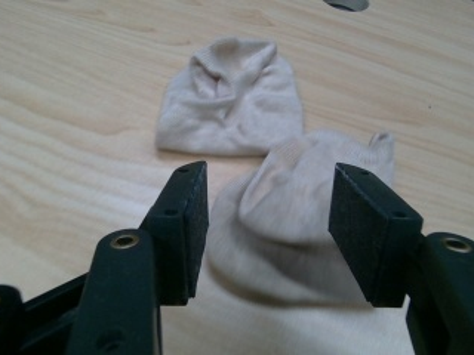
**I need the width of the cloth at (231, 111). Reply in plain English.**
8 cm or so.

